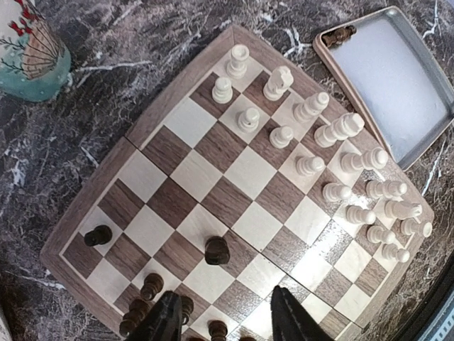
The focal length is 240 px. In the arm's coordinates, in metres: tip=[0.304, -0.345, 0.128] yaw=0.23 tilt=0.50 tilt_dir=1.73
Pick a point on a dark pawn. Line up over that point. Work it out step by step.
Dark pawn: pixel (216, 251)
Going straight down, the gripper lands at: (223, 265)
Gap right in the picture ≈ -0.003 m
Gap up in the picture ≈ 0.008 m
Picture right, in the arm's axes = (cos(yaw), sin(yaw)) = (cos(0.23), sin(0.23)) = (0.974, 0.228)
Picture up, in the arm's axes = (-sin(yaw), cos(yaw)) = (-0.228, 0.974)
Move = gap right × picture right + gap up × picture up = -0.003 × (0.974, 0.228) + 0.008 × (-0.228, 0.974) = (-0.005, 0.007) m
Target = tip + move = (0.304, -0.345) + (-0.005, 0.007) = (0.299, -0.338) m
Length of the move = √((-0.005)² + 0.007²) = 0.009 m
Already lined up (within 0.02 m)? 0.009 < 0.02, so yes
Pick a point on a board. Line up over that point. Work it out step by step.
Board: pixel (186, 179)
Going straight down, the gripper lands at: (223, 265)
Gap right in the picture ≈ -0.025 m
Gap up in the picture ≈ 0.056 m
Picture right, in the arm's axes = (cos(yaw), sin(yaw)) = (cos(0.23), sin(0.23)) = (0.974, 0.228)
Picture up, in the arm's axes = (-sin(yaw), cos(yaw)) = (-0.228, 0.974)
Move = gap right × picture right + gap up × picture up = -0.025 × (0.974, 0.228) + 0.056 × (-0.228, 0.974) = (-0.037, 0.049) m
Target = tip + move = (0.304, -0.345) + (-0.037, 0.049) = (0.267, -0.296) m
Length of the move = √((-0.037)² + 0.049²) = 0.061 m
Already lined up (within 0.02 m)? 0.061 ≥ 0.02, so no
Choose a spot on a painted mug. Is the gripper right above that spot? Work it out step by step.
Painted mug: pixel (35, 58)
Going straight down, the gripper lands at: (223, 265)
Gap right in the picture ≈ -0.160 m
Gap up in the picture ≈ 0.161 m
Picture right, in the arm's axes = (cos(yaw), sin(yaw)) = (cos(0.23), sin(0.23)) = (0.974, 0.228)
Picture up, in the arm's axes = (-sin(yaw), cos(yaw)) = (-0.228, 0.974)
Move = gap right × picture right + gap up × picture up = -0.160 × (0.974, 0.228) + 0.161 × (-0.228, 0.974) = (-0.193, 0.120) m
Target = tip + move = (0.304, -0.345) + (-0.193, 0.120) = (0.111, -0.225) m
Length of the move = √((-0.193)² + 0.120²) = 0.227 m
Lined up (within 0.02 m)? 0.227 ≥ 0.02, so no
